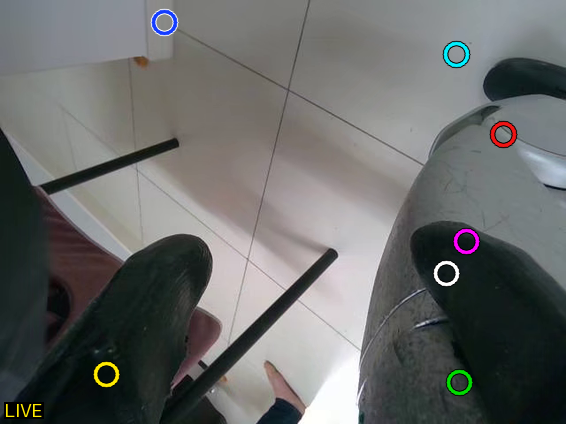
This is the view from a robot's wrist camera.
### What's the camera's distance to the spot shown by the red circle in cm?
21.9 cm

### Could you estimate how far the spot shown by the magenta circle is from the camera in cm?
8.3 cm

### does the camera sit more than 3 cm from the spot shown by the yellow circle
yes

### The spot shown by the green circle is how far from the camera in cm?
8.0 cm

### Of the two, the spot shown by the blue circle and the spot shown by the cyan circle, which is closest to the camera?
the spot shown by the cyan circle

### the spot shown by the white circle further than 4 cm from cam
yes

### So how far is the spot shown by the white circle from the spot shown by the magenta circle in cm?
0.9 cm

